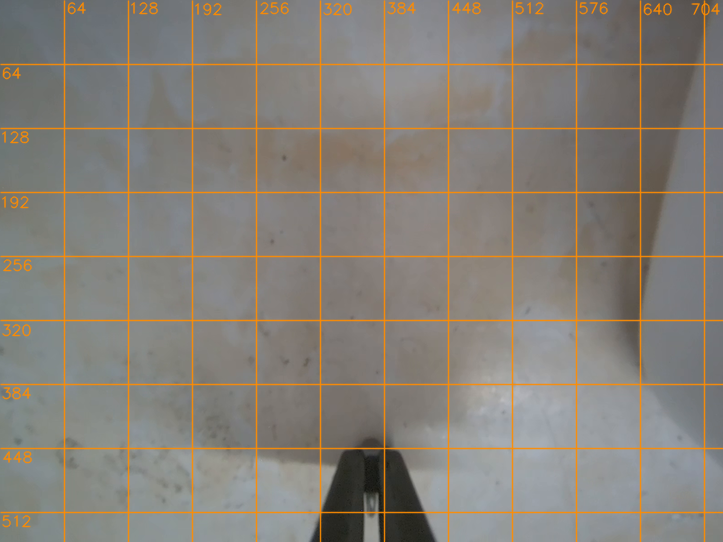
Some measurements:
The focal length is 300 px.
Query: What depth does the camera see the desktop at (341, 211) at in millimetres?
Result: around 78 mm
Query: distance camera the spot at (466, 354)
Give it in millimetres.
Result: around 86 mm
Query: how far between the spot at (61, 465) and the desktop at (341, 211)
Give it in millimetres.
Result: around 128 mm
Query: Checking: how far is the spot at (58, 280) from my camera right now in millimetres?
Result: around 86 mm
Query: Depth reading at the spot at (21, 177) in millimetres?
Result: around 79 mm
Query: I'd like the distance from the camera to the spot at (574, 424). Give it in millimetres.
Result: around 90 mm
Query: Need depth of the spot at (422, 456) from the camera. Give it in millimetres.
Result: around 95 mm
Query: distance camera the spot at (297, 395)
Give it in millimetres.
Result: around 91 mm
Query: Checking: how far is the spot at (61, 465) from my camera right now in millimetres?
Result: around 102 mm
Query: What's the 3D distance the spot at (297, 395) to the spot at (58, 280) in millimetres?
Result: around 75 mm
